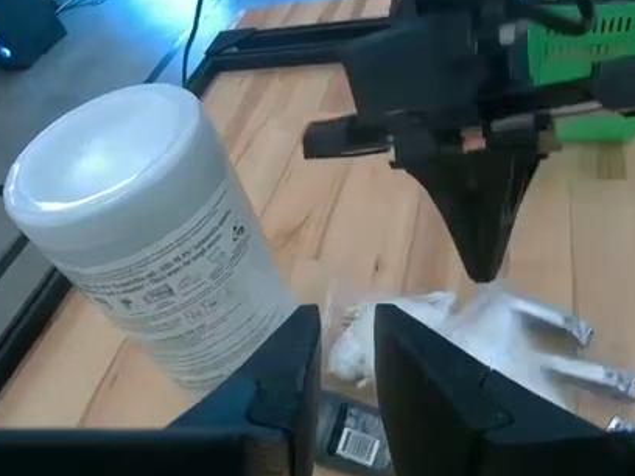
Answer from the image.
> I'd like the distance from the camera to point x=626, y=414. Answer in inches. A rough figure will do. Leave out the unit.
12
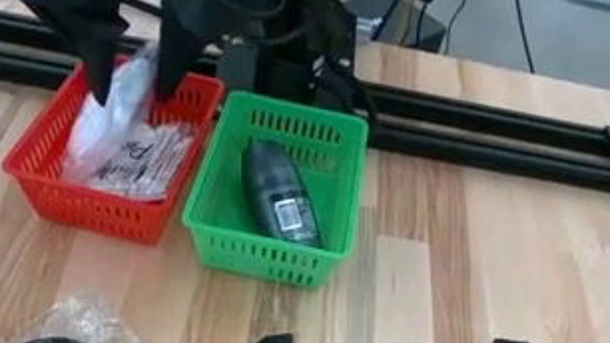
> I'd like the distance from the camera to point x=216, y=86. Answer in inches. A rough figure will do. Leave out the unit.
21
